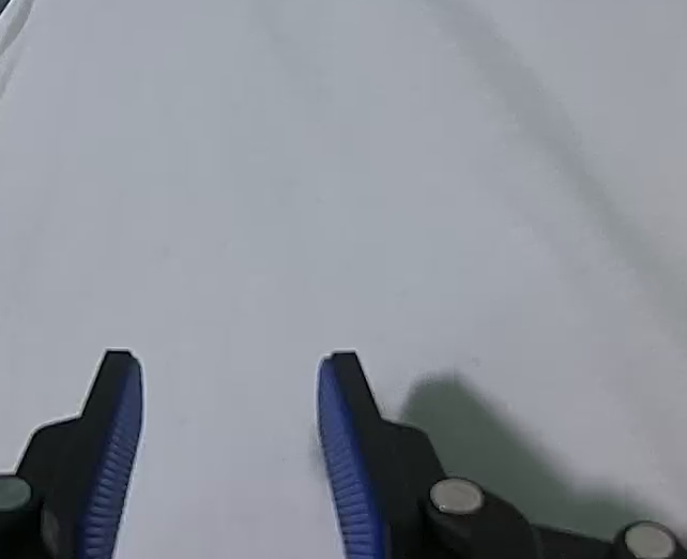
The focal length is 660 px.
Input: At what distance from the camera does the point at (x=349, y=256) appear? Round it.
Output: 7 in.
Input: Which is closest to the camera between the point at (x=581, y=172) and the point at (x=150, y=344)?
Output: The point at (x=581, y=172).
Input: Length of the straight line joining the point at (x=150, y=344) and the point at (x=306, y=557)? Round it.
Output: 4 in.
